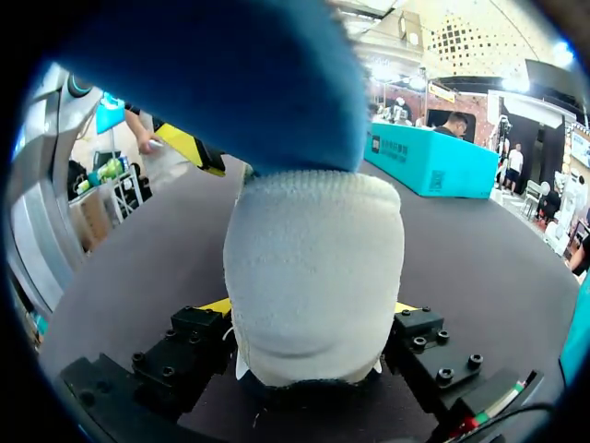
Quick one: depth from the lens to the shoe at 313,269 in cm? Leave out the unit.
5.3
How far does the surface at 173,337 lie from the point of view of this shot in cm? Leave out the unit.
5.7
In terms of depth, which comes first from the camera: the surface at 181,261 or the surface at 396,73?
surface at 181,261
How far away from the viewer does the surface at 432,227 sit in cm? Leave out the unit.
25.3
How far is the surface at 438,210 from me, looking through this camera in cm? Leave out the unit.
30.2
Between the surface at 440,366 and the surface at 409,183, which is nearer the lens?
surface at 440,366
